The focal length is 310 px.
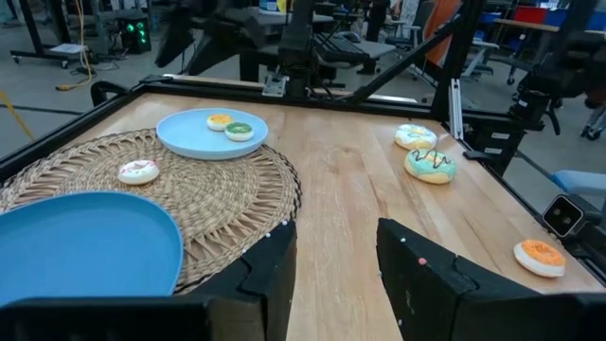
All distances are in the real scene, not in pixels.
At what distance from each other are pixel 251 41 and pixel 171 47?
117 mm

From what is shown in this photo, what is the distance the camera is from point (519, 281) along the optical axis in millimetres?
330

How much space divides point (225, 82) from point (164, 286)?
2.112ft

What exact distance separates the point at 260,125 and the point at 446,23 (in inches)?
18.60

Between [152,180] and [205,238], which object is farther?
[152,180]

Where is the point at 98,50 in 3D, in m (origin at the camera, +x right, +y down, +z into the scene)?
(-2.443, -1.448, 3.570)

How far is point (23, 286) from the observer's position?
252 mm

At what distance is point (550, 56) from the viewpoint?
67.5 centimetres

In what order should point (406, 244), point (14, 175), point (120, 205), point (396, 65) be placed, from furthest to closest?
point (396, 65) → point (14, 175) → point (120, 205) → point (406, 244)

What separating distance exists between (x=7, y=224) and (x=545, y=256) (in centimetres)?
54.7

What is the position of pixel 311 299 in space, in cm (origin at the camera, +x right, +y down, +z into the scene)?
(0.6, 11.8, 28.7)

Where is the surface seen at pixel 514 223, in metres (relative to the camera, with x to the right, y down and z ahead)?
(0.290, 0.069, 0.422)

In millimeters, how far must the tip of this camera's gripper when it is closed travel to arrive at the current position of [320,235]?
260

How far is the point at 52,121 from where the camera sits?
88.13 inches

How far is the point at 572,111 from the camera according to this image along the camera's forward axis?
12.728 feet

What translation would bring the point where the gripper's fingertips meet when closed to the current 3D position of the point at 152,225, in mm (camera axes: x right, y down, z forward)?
(-163, 33, 196)

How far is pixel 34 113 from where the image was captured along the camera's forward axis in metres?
2.336

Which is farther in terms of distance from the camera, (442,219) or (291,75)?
(291,75)

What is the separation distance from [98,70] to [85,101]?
2.863ft

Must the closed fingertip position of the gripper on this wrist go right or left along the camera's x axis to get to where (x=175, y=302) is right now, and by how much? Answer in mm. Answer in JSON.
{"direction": "left", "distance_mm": 25}

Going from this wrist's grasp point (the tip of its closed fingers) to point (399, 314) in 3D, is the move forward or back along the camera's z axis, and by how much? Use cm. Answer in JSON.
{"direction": "back", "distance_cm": 2.3}

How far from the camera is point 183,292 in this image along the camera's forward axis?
10.78 inches

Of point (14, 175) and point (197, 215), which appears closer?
point (197, 215)

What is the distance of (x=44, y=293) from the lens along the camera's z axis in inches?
9.81

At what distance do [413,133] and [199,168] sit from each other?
1.317 ft

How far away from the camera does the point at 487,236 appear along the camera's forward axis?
392 millimetres

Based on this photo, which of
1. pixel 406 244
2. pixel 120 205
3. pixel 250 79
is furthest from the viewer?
pixel 250 79
